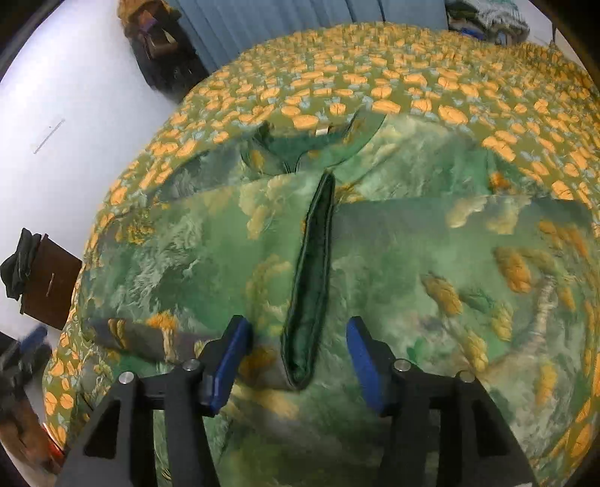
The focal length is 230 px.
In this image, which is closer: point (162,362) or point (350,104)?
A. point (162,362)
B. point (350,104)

A

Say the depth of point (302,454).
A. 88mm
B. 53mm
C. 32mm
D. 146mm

A

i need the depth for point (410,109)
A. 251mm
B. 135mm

A

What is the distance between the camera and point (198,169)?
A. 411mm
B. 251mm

B

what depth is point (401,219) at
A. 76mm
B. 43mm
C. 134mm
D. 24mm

C

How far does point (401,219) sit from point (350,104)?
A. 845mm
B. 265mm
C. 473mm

B

